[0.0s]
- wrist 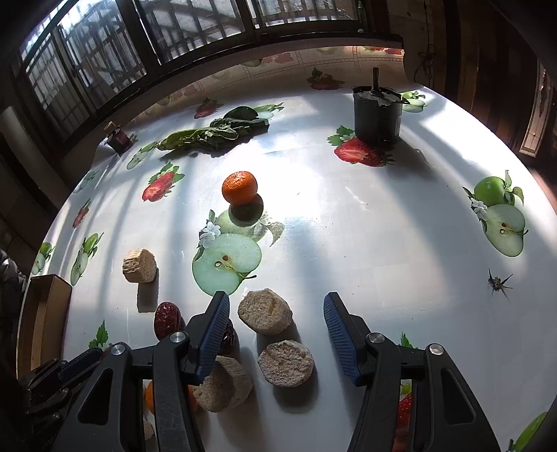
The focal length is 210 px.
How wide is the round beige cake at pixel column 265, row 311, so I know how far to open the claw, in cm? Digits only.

2.9

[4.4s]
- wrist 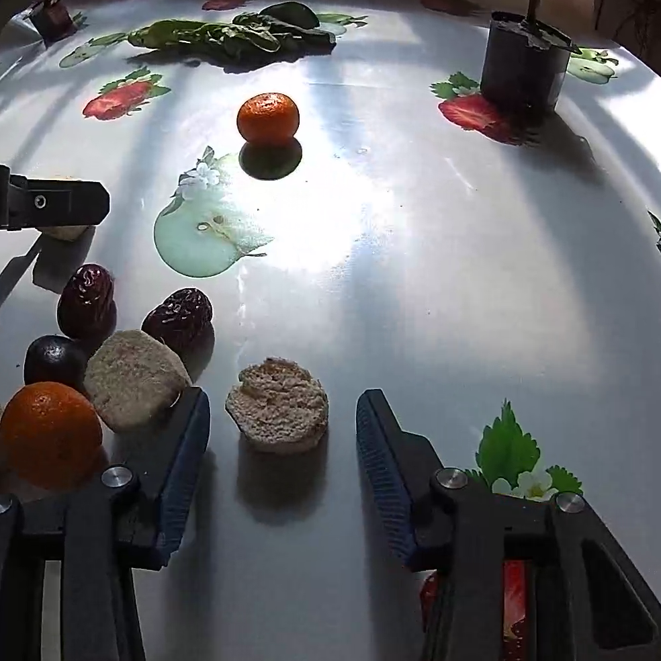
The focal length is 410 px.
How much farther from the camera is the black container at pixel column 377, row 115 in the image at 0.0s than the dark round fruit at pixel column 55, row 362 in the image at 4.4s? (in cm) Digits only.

4.8

